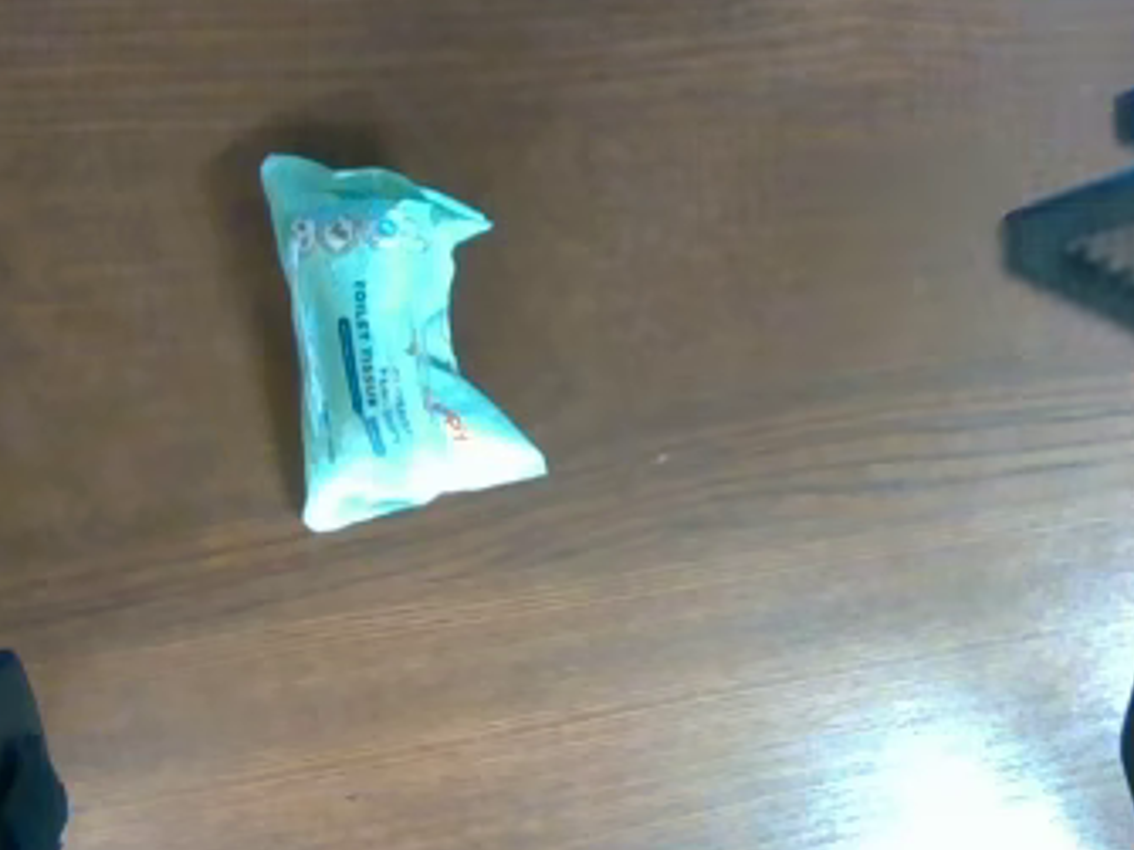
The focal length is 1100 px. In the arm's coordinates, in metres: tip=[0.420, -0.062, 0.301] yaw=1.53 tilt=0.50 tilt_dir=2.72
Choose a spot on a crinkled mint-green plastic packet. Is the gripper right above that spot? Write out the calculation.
Crinkled mint-green plastic packet: pixel (411, 438)
Spot straight below the gripper: (424, 423)
Offset right in the image ≈ -0.005 m
Offset up in the image ≈ -0.005 m
Image right, in the arm's axes = (cos(yaw), sin(yaw)) = (cos(1.53), sin(1.53)) = (0.041, 0.999)
Image up, in the arm's axes = (-sin(yaw), cos(yaw)) = (-0.999, 0.041)
Move = offset right × image right + offset up × image up = -0.005 × (0.041, 0.999) + (-0.005) × (-0.999, 0.041) = (0.005, -0.005) m
Target = tip + move = (0.420, -0.062) + (0.005, -0.005) = (0.425, -0.067) m
Length of the move = √(0.005² + (-0.005)²) = 0.007 m
Lined up (within 0.02 m)? 0.007 < 0.02, so yes
